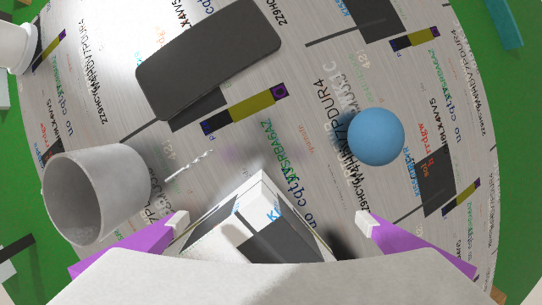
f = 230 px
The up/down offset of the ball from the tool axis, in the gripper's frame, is 43 millimeters up.
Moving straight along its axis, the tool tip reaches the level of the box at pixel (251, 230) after 28 millimeters.
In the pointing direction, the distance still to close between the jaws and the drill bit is 103 millimeters.
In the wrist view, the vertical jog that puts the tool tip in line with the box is 21 millimeters down.
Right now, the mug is 225 millimeters from the gripper tips.
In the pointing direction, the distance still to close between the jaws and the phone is 100 millimeters.
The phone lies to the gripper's left.
